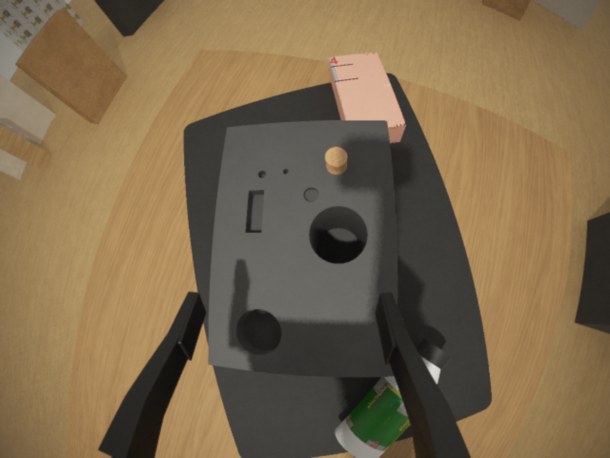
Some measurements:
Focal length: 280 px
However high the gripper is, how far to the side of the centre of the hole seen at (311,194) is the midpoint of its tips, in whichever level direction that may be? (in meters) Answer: around 0.072 m
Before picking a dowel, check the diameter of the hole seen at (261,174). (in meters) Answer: around 0.006 m
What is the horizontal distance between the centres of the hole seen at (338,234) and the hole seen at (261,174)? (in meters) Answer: around 0.070 m
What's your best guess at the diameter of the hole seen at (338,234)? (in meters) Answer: around 0.039 m
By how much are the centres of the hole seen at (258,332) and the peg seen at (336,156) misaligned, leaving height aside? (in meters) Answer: around 0.126 m
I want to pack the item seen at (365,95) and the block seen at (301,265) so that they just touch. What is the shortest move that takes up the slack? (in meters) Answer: around 0.013 m
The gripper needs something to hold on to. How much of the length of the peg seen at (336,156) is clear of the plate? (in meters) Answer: around 0.013 m
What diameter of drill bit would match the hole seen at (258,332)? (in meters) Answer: around 0.031 m
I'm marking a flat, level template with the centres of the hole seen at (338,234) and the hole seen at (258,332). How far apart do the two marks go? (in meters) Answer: around 0.084 m
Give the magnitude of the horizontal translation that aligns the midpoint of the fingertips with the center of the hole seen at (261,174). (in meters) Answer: around 0.093 m
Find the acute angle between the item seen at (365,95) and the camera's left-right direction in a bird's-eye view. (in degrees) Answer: around 82°
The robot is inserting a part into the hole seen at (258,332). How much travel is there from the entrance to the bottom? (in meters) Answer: around 0.017 m
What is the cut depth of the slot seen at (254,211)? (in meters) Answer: around 0.010 m
